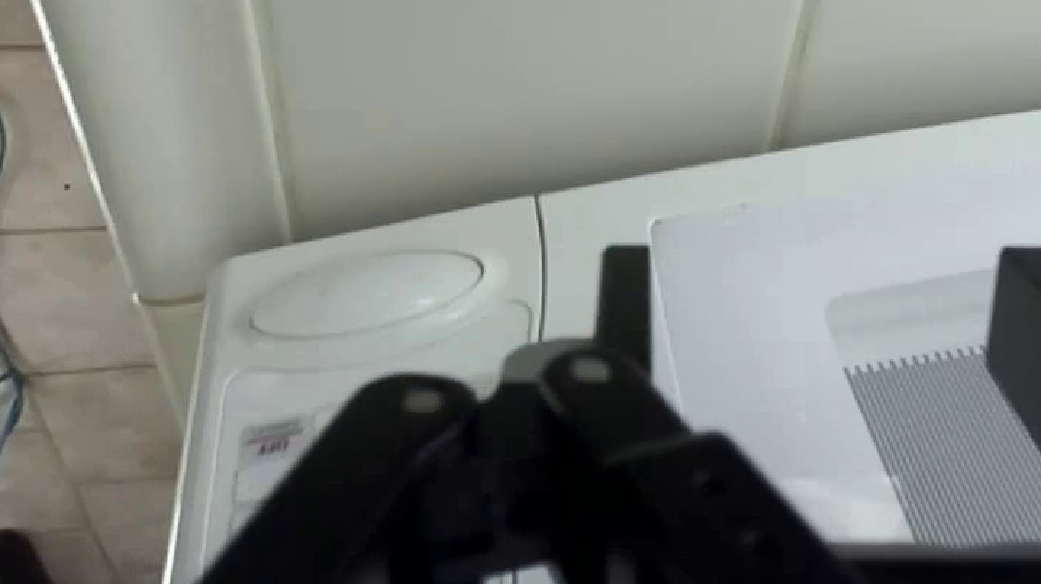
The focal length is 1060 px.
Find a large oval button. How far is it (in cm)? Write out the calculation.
Location: (367, 292)
Edges: (248, 311), (485, 273)
Apparent span = √((485 - 248)² + (311 - 273)²) = 240 px
True span ≈ 6.5 cm
Distance = focal length × true span / apparent span = 1060 × 6.5 / 240 = 28.7 cm
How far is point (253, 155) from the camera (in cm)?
31.0
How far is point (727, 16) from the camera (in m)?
0.308
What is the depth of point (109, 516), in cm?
190.8
